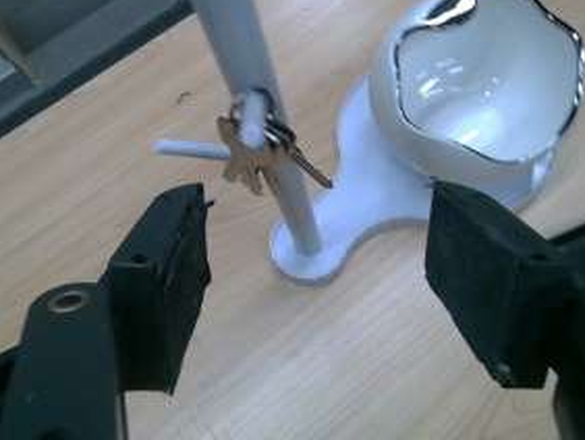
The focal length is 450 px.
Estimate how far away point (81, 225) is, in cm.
39.8
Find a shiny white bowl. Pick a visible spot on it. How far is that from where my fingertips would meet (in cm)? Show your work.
Where the fingertips would meet: at (310, 221), depth ≈ 11.4 cm
Shiny white bowl: at (478, 71), depth ≈ 35.2 cm
Forward = object depth - fingertip depth = 35.2 - 11.4 = 23.8 cm
Right of the fingertips ≈ 15.2 cm
Down from the fingertips ≈ -10.1 cm
Distance = √(forward² + right² + down²) = √(23.8² + 15.2² + (-10.1)²) = 30.0 cm
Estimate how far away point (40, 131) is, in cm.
46.1
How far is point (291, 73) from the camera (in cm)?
43.5
